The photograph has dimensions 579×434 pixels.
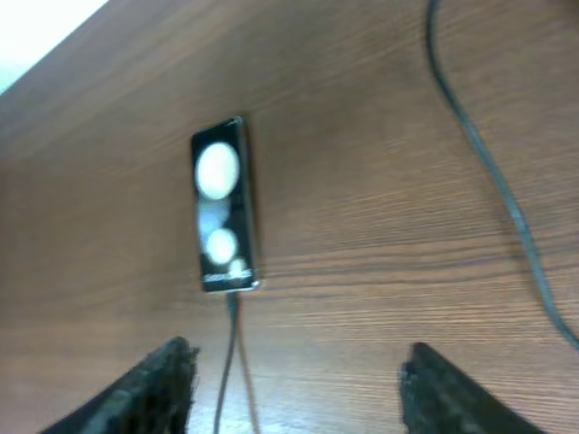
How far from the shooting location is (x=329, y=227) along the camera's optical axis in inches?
12.68

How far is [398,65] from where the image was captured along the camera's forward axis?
0.968 ft

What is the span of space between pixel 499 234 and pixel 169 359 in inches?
9.18

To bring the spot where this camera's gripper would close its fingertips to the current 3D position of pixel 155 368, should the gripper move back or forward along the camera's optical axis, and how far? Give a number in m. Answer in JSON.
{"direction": "back", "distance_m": 0.019}

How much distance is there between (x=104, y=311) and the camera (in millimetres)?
507

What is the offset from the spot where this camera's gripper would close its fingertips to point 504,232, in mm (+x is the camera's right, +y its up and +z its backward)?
(136, 25, -152)

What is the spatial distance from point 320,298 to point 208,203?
0.153 meters

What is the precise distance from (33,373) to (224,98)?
53.1 centimetres

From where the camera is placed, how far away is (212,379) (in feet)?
1.278

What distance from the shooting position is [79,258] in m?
0.550

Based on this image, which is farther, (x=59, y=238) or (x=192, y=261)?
(x=59, y=238)

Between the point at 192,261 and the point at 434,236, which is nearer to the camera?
the point at 434,236

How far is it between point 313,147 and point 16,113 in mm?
633

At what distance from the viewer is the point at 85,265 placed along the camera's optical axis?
21.26 inches

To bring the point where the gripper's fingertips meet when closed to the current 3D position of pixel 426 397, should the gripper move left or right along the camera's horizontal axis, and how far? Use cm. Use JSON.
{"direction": "right", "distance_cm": 2.5}

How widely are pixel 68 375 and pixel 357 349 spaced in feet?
1.490

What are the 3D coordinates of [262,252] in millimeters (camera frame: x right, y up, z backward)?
(-25, -33, -362)

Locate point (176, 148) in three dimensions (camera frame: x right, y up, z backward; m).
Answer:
(-0.126, 0.076, -0.442)

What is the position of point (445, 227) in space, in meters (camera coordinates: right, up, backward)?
(0.109, -0.007, -0.269)

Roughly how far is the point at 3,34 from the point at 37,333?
0.449m

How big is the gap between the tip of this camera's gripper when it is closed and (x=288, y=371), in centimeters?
26.3

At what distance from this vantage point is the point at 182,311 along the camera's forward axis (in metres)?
0.421

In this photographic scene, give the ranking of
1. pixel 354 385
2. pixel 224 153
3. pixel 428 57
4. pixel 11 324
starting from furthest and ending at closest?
pixel 11 324 > pixel 224 153 > pixel 354 385 > pixel 428 57

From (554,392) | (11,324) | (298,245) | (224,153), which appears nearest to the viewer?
(554,392)

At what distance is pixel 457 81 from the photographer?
26.9 cm

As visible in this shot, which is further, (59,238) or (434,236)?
(59,238)

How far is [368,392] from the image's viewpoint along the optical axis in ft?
0.968
